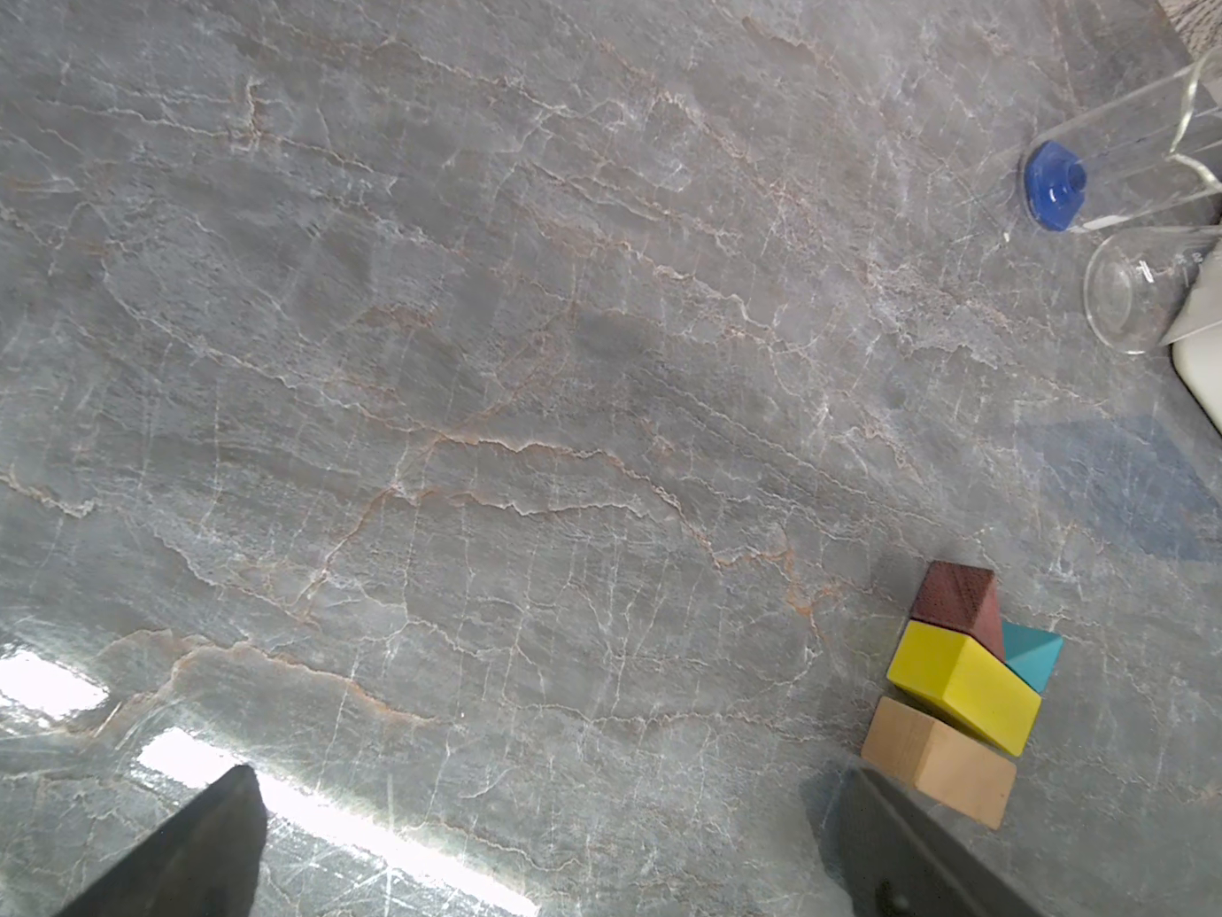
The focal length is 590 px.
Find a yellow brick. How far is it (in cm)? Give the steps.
Pixel: (944, 666)
Edges: (949, 714), (986, 651)
Span in the image = sqrt((986 - 949)^2 + (714 - 651)^2) = 73 px
True span: about 3.1 cm
Distance = focal length * true span / span in the image = 590 * 3.1 / 73 = 25.1 cm
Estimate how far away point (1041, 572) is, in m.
0.320
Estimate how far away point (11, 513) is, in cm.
16.6
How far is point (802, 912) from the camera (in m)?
0.266
